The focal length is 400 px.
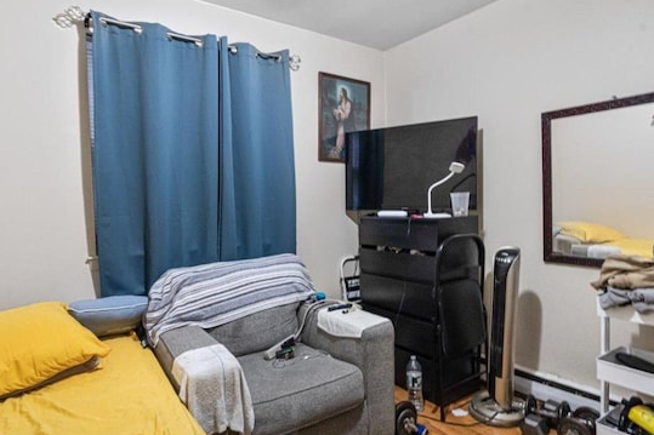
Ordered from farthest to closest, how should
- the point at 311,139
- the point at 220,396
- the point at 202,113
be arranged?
the point at 311,139 → the point at 202,113 → the point at 220,396

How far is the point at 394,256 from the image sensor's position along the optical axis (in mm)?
2568

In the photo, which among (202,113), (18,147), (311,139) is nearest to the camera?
(18,147)

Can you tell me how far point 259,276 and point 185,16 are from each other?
167 centimetres

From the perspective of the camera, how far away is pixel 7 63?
1957 mm

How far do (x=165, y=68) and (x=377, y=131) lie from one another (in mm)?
1453

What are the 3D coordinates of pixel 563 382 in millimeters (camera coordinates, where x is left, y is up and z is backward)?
(-1388, -966, -2311)

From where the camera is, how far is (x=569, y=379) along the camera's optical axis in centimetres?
229

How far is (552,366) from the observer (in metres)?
2.37

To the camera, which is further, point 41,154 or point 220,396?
point 41,154

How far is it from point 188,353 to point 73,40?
175 centimetres

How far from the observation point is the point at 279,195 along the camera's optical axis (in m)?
2.69

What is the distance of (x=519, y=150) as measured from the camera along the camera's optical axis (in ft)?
8.15

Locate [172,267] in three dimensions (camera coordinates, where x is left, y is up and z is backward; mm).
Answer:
(888, -285, -2305)

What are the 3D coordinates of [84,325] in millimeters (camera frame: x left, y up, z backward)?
(1164, -517, -1929)

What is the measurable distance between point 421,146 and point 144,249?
1847 mm

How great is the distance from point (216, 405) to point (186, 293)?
77 cm

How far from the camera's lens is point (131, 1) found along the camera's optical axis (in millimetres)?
2270

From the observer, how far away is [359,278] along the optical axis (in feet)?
9.63

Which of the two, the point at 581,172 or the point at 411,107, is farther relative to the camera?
the point at 411,107

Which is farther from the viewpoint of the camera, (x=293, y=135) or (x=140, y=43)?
(x=293, y=135)

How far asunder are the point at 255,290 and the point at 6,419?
3.84 feet

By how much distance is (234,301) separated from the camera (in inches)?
86.6
